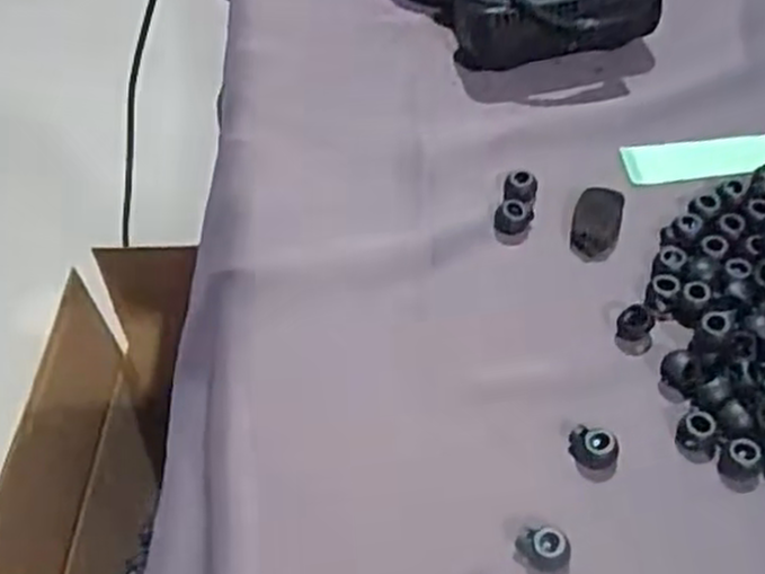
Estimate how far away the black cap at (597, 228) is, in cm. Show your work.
Opposite edges: (603, 187), (589, 260)
Real size ≈ 3.4 cm
Size in pixels = √((603 - 589)² + (260 - 187)²) = 74 px
Focal length ≈ 880 px
Depth = focal length × real size / size in pixels = 880 × 3.4 / 74 = 40.4 cm
